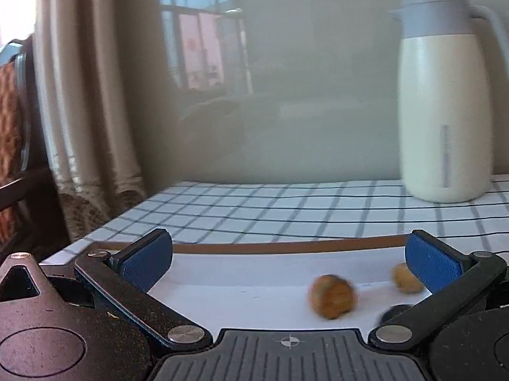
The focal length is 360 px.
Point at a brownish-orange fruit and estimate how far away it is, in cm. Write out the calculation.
Pixel: (331, 295)
Edge pixels: (311, 306), (351, 284)
Size in pixels = √((351 − 311)² + (306 − 284)²) = 46 px
Real size ≈ 3.6 cm
Distance from the camera = focal length × real size / size in pixels = 360 × 3.6 / 46 = 28.2 cm
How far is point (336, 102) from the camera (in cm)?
58.6
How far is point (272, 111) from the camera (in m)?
0.625
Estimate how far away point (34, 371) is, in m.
0.040
